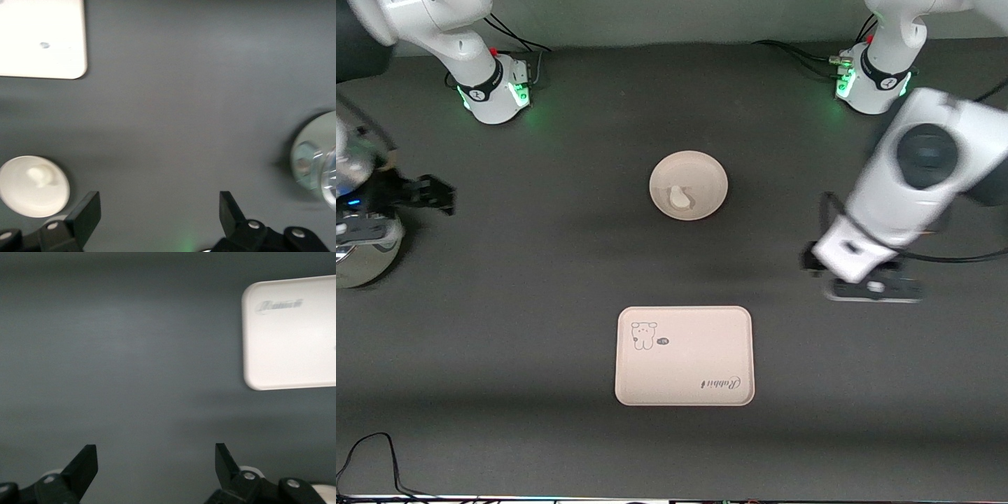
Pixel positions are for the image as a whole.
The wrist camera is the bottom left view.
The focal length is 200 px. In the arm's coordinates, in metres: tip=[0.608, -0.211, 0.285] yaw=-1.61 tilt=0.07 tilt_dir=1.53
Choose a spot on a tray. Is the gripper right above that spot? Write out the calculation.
Tray: at (291, 330)
Where the gripper would land: (174, 396)
Offset right in the picture: about 0.247 m
Offset up in the picture: about 0.136 m
Picture right, in the arm's axes = (cos(yaw), sin(yaw)) = (cos(-1.61), sin(-1.61)) = (-0.039, -0.999)
Picture up, in the arm's axes = (-sin(yaw), cos(yaw)) = (0.999, -0.039)
Move = offset right * picture right + offset up * picture up = 0.247 * (-0.039, -0.999) + 0.136 * (0.999, -0.039) = (0.126, -0.252) m
Goal = tip + move = (0.608, -0.211) + (0.126, -0.252) = (0.734, -0.463) m
Distance to move = sqrt(0.126^2 + (-0.252)^2) = 0.282 m
Lined up (within 0.02 m)? 0.282 >= 0.02, so no
